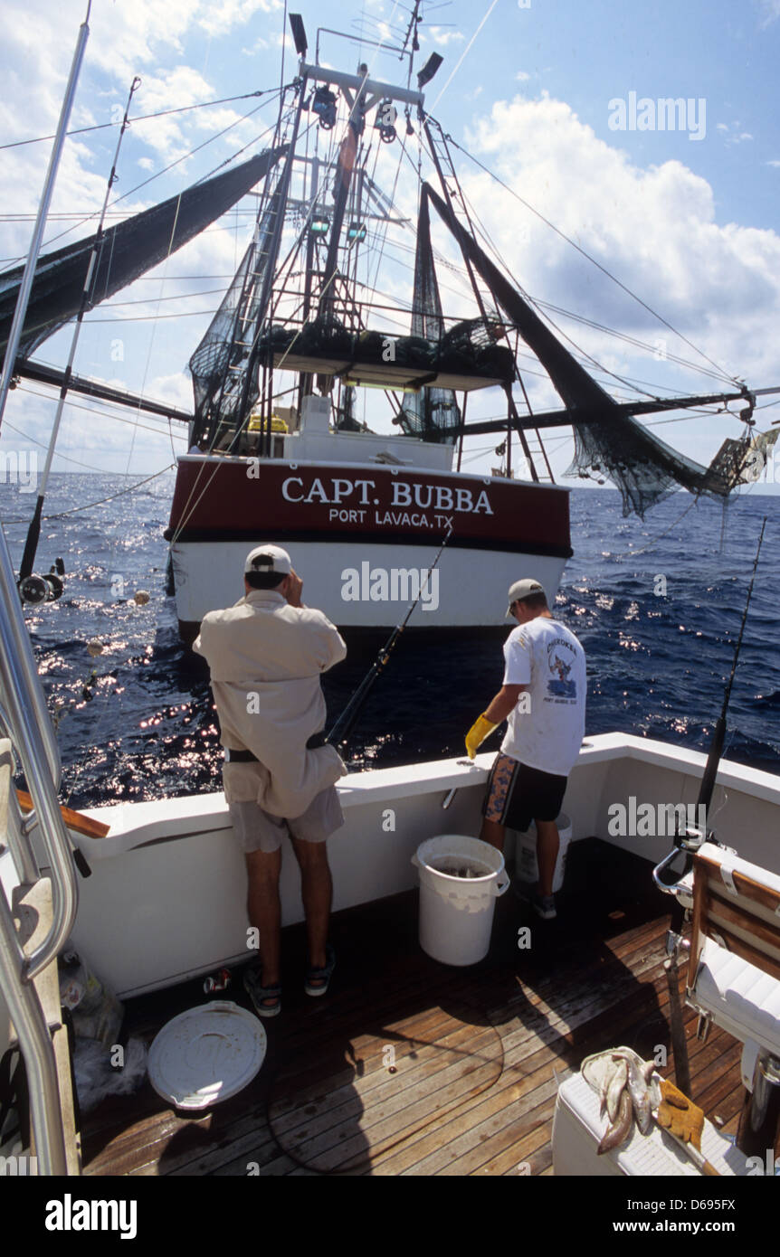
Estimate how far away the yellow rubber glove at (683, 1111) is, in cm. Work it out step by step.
Endpoints: (660, 1080), (699, 1151)
Actual span ≈ 21.9 cm
Span in the image = √((699 - 660)² + (1151 - 1080)²) = 81 px
Focal length ≈ 610 px
Distance from the camera = focal length · actual span / span in the image = 610 · 21.9 / 81 = 164.9 cm
